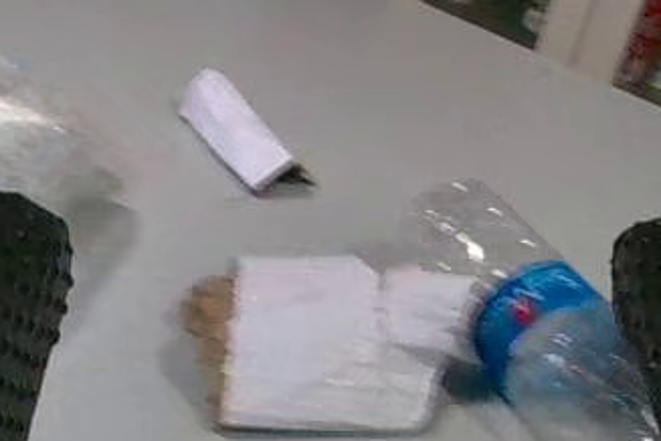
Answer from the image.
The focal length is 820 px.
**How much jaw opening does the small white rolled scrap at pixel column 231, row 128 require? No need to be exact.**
Around 3 centimetres

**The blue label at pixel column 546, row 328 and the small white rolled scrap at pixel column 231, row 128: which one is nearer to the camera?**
The blue label

